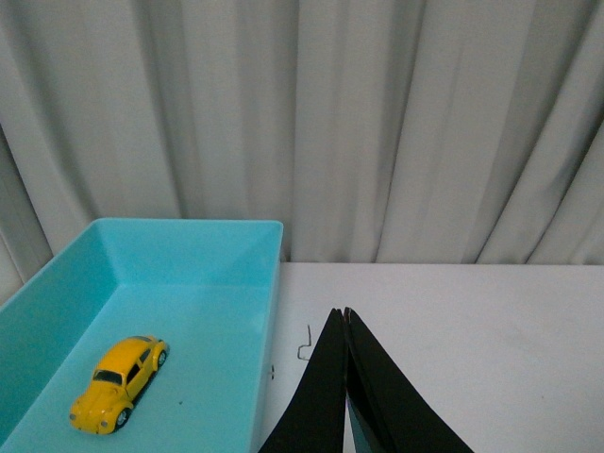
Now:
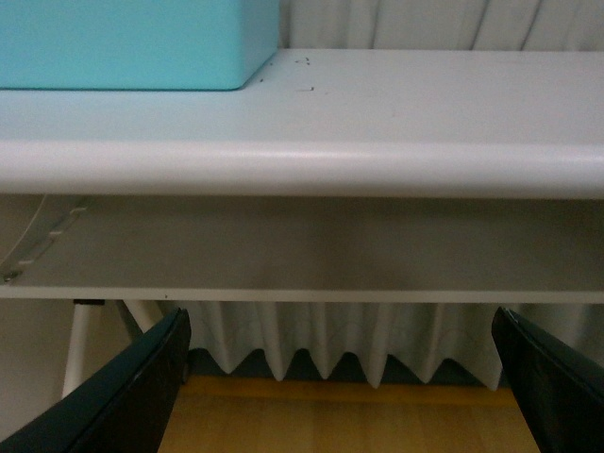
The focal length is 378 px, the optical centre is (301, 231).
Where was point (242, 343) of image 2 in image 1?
hidden
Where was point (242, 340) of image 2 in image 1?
hidden
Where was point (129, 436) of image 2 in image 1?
on the gripper
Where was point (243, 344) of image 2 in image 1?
hidden
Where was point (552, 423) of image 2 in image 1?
on the gripper
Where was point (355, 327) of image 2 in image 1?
hidden
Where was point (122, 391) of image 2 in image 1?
on the gripper
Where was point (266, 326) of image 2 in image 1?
hidden
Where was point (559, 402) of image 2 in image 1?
on the gripper
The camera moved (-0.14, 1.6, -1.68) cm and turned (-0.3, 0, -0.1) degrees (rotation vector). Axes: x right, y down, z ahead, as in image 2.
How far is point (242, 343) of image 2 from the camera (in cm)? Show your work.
In image 1: hidden, so can't triangulate
Depth ≈ 87.4 cm
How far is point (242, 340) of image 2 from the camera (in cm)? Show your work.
In image 1: hidden, so can't triangulate
Depth ≈ 87.2 cm
